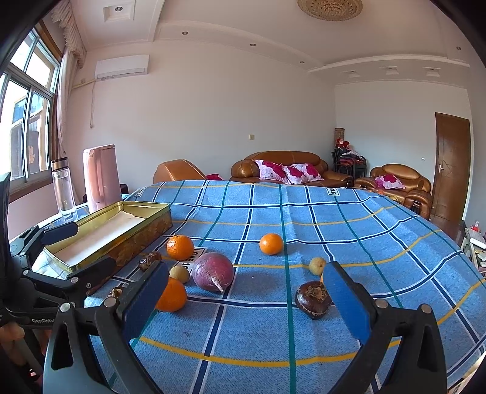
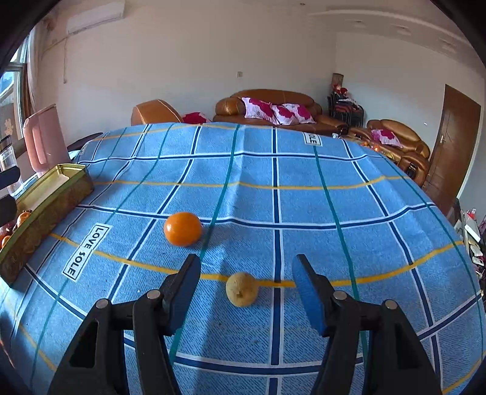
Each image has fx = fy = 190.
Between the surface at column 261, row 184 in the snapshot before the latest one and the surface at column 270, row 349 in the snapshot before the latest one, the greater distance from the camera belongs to the surface at column 261, row 184 in the snapshot before the latest one.
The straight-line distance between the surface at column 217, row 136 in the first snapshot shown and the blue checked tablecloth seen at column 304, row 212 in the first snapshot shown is 8.4ft.
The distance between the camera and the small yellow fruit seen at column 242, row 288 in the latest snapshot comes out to 0.4ft.
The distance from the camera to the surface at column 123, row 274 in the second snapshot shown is 0.5ft.
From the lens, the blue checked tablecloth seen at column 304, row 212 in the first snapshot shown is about 1.5ft away.
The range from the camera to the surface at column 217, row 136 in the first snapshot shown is 8.8ft.
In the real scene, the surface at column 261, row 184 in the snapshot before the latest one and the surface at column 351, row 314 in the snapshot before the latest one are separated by 1.6ft, point to point.
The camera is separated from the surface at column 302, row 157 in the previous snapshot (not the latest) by 10.6ft.
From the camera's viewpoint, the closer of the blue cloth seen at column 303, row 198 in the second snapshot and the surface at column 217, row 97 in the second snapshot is the blue cloth seen at column 303, row 198 in the second snapshot.
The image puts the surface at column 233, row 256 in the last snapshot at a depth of 0.6ft.
